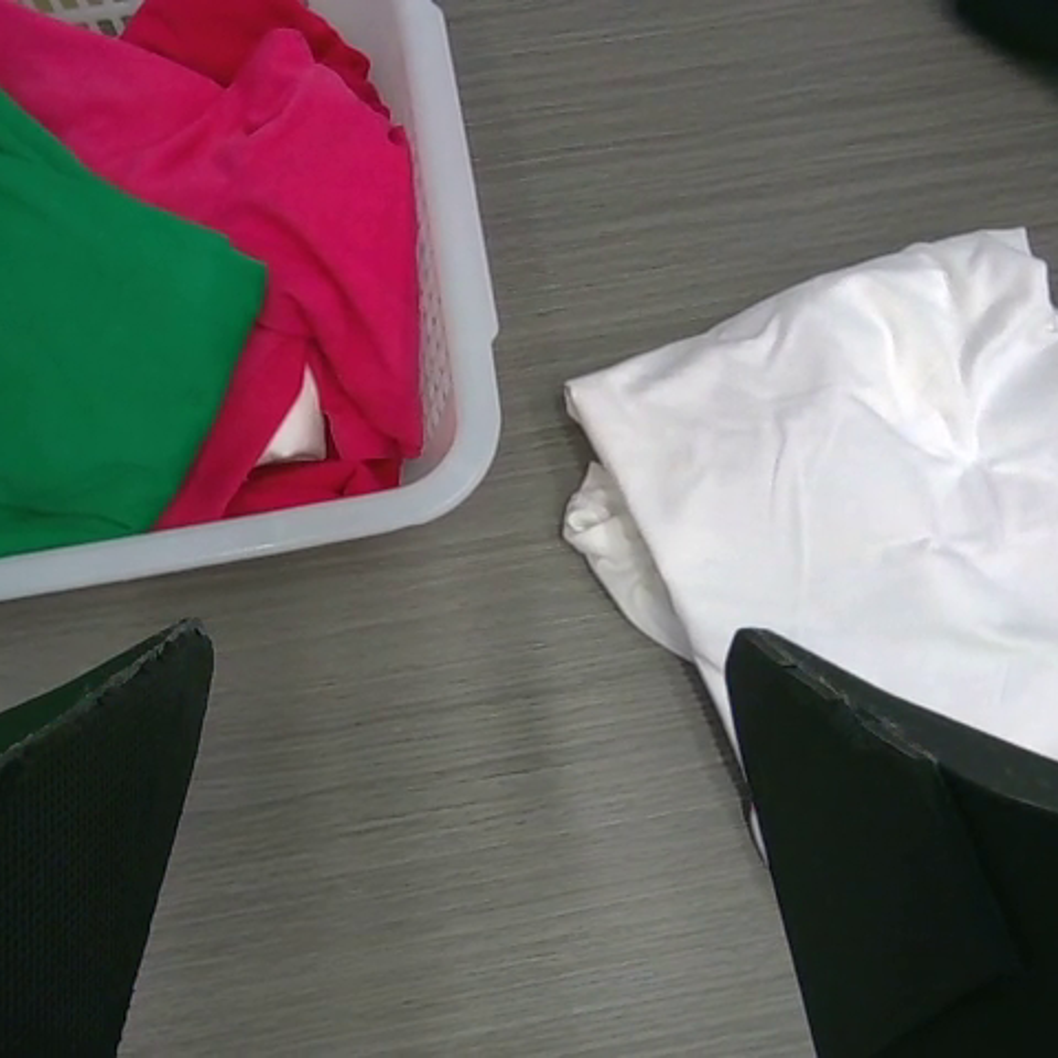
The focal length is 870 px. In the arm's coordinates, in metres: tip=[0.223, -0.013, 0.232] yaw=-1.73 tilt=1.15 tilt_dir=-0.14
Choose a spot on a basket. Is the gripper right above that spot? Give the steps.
Basket: pixel (402, 38)
Going straight down, the gripper lands at: (500, 719)
Offset right in the image ≈ -0.035 m
Offset up in the image ≈ 0.250 m
Image right, in the arm's axes = (cos(yaw), sin(yaw)) = (cos(-1.73), sin(-1.73)) = (-0.159, -0.987)
Image up, in the arm's axes = (-sin(yaw), cos(yaw)) = (0.987, -0.159)
Move = offset right × image right + offset up × image up = -0.035 × (-0.159, -0.987) + 0.250 × (0.987, -0.159) = (0.252, -0.005) m
Goal = tip + move = (0.223, -0.013) + (0.252, -0.005) = (0.475, -0.018) m
Length of the move = √(0.252² + (-0.005)²) = 0.252 m
Lined up (within 0.02 m)? 0.252 ≥ 0.02, so no
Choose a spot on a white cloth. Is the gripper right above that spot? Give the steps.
White cloth: pixel (887, 472)
Going straight down, the gripper lands at: (500, 719)
Offset right in the image ≈ 0.159 m
Offset up in the image ≈ 0.095 m
Image right, in the arm's axes = (cos(yaw), sin(yaw)) = (cos(-1.73), sin(-1.73)) = (-0.159, -0.987)
Image up, in the arm's axes = (-sin(yaw), cos(yaw)) = (0.987, -0.159)
Move = offset right × image right + offset up × image up = 0.159 × (-0.159, -0.987) + 0.095 × (0.987, -0.159) = (0.068, -0.172) m
Goal = tip + move = (0.223, -0.013) + (0.068, -0.172) = (0.291, -0.185) m
Length of the move = √(0.068² + (-0.172)²) = 0.185 m
Lined up (within 0.02 m)? 0.185 ≥ 0.02, so no
